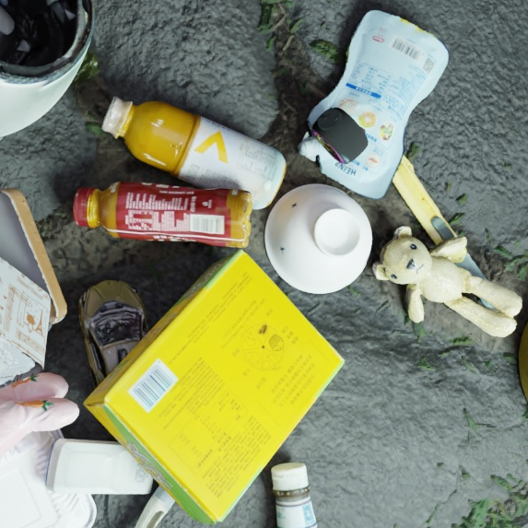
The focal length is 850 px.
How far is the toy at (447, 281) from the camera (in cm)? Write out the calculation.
Edges: (372, 270), (521, 298)
True span ~ 16.0 cm
Span in pixels = sqrt((521 - 372)**2 + (298 - 270)**2) = 152 px
Distance = focal length * true span / span in pixels = 850 * 16.0 / 152 = 89.5 cm
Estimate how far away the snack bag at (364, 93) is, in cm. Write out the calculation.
Edges: (413, 24), (334, 181)
True span ~ 19.1 cm
Span in pixels = sqrt((413 - 334)**2 + (181 - 24)**2) = 176 px
Distance = focal length * true span / span in pixels = 850 * 19.1 / 176 = 92.2 cm
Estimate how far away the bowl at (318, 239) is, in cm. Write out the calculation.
Edges: (318, 183), (318, 294)
True span ~ 11.4 cm
Span in pixels = 294 - 183 = 111 px
Distance = focal length * true span / span in pixels = 850 * 11.4 / 111 = 87.3 cm
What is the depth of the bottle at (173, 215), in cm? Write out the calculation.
Edges: (72, 205), (250, 219)
True span ~ 17.7 cm
Span in pixels = sqrt((250 - 72)**2 + (219 - 205)**2) = 179 px
Distance = focal length * true span / span in pixels = 850 * 17.7 / 179 = 84.1 cm
